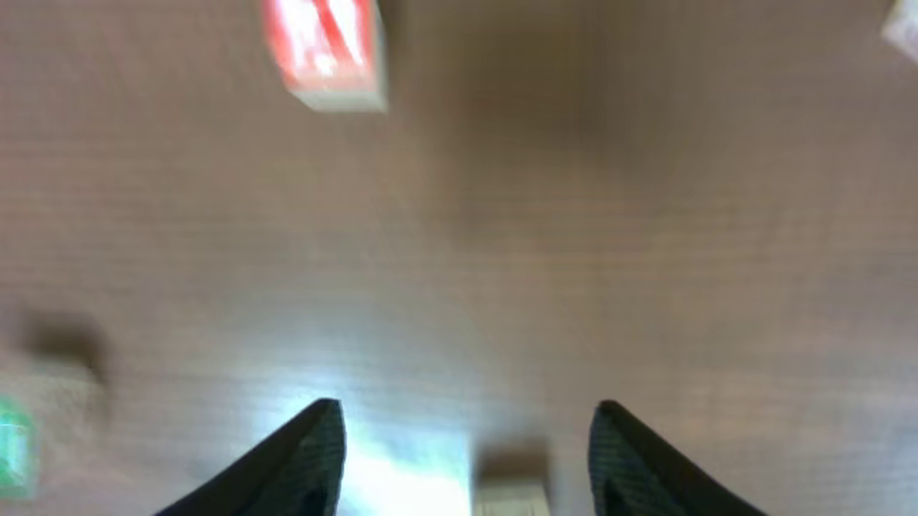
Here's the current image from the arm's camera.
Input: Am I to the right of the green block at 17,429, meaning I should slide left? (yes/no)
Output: yes
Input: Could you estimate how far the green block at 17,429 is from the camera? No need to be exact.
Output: approx. 151 mm
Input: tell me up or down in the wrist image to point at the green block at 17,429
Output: down
